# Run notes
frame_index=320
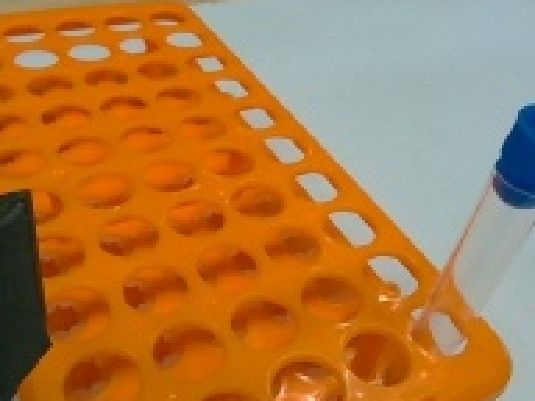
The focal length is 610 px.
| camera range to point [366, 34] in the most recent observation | 42.3 centimetres. |
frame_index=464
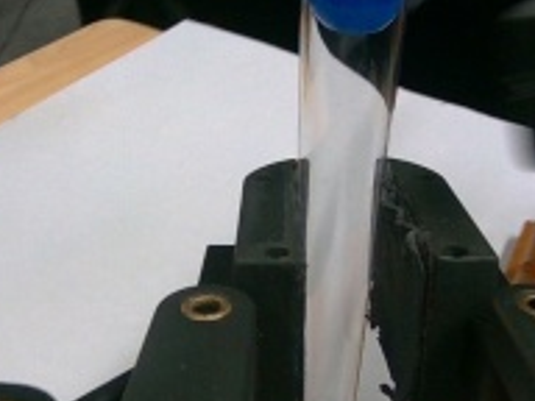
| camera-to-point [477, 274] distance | 7.4 centimetres. |
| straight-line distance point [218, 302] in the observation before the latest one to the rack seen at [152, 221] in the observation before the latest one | 3.8 centimetres. |
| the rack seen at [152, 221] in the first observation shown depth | 19.1 centimetres. |
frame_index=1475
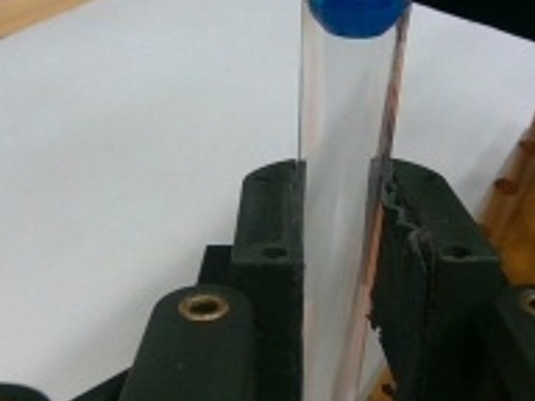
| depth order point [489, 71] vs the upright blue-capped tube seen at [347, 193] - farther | Point [489, 71]. |
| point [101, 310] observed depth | 26.4 centimetres. |
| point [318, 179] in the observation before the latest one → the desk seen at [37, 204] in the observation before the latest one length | 32.0 centimetres. |
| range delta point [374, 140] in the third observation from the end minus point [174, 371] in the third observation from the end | 17.0 centimetres. |
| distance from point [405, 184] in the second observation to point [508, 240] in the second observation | 29.0 centimetres. |
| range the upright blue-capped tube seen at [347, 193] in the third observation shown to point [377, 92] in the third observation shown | 1.4 centimetres. |
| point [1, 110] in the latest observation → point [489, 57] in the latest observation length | 34.6 centimetres. |
